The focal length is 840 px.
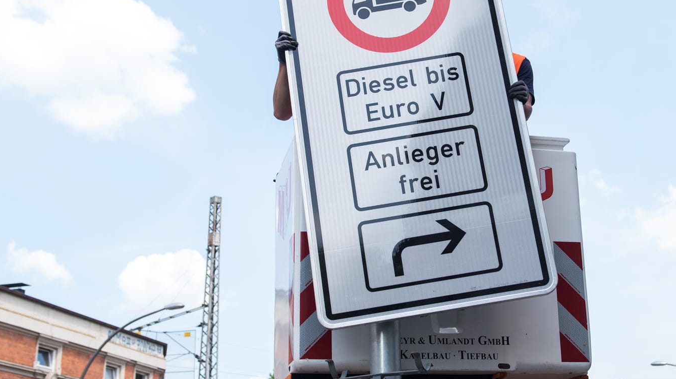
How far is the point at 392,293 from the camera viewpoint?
2806 millimetres

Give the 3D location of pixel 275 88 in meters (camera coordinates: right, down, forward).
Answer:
(-0.25, -0.40, 3.32)

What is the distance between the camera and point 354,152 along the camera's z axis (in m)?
2.94

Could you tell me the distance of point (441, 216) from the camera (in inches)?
112

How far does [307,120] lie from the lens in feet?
9.83

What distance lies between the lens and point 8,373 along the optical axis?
3451 cm

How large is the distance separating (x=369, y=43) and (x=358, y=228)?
2.30ft

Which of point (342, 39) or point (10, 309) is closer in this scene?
point (342, 39)

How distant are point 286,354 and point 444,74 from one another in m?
1.31

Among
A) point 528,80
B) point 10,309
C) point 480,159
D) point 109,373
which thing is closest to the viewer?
point 480,159

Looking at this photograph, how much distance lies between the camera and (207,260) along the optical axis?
178ft

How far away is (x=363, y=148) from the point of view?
2.94 metres

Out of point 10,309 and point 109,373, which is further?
point 109,373

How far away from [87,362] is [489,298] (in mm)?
39730

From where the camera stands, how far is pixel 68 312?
3871cm

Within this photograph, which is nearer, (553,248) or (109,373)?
(553,248)

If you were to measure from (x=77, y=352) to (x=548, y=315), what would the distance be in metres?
38.6

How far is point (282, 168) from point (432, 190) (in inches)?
49.1

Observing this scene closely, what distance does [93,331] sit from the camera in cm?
4024

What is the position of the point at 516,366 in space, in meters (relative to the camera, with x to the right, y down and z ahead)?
(0.68, 0.67, 3.16)

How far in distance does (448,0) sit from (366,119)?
1.84 ft

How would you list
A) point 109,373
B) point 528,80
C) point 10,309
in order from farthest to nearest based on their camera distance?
1. point 109,373
2. point 10,309
3. point 528,80

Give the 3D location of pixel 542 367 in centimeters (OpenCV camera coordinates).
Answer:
(78, 68, 319)
